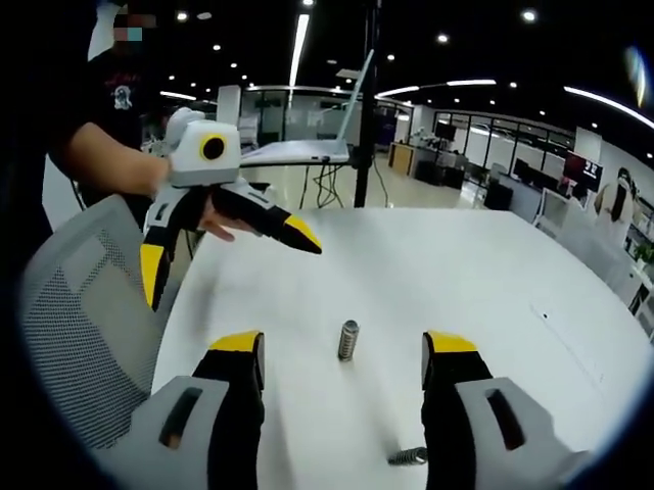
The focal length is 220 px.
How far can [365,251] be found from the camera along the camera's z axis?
1.325 feet

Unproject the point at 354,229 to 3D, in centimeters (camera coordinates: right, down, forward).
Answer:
(4.0, -2.7, 48.8)

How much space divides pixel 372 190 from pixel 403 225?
311.1cm

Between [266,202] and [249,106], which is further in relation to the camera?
[249,106]

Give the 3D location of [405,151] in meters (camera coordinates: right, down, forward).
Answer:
(1.613, -2.105, 4.590)

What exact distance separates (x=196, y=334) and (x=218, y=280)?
4.16 inches

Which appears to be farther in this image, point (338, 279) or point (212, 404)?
point (338, 279)

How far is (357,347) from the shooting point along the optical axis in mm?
220

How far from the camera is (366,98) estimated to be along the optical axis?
521 mm

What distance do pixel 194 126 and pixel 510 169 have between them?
18.450ft

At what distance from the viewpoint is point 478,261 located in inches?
15.72

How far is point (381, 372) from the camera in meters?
0.192

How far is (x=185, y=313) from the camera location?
0.224 meters

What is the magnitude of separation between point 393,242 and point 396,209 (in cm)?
21.4

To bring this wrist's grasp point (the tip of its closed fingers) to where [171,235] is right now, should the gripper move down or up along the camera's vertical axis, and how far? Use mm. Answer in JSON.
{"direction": "up", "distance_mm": 67}

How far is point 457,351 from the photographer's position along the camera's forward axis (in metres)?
0.080

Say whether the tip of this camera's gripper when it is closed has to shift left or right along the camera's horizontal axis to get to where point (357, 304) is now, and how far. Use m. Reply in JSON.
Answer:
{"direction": "right", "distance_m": 0.024}

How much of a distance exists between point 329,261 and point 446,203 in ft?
12.168

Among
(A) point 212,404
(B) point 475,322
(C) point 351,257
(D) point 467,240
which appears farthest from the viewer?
(D) point 467,240

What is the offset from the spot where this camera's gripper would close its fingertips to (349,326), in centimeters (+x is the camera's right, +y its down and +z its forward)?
(0.8, 1.6, 6.1)

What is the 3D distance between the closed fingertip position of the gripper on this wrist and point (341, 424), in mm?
101

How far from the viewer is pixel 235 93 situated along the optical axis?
4.069 m

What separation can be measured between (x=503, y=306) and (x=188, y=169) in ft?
1.554

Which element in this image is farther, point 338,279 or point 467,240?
point 467,240

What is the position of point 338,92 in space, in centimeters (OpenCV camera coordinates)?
(6.2, -383.3, 461.5)

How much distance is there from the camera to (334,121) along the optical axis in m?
4.862

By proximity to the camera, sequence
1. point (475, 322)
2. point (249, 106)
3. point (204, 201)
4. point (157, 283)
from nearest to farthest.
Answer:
point (157, 283), point (204, 201), point (475, 322), point (249, 106)
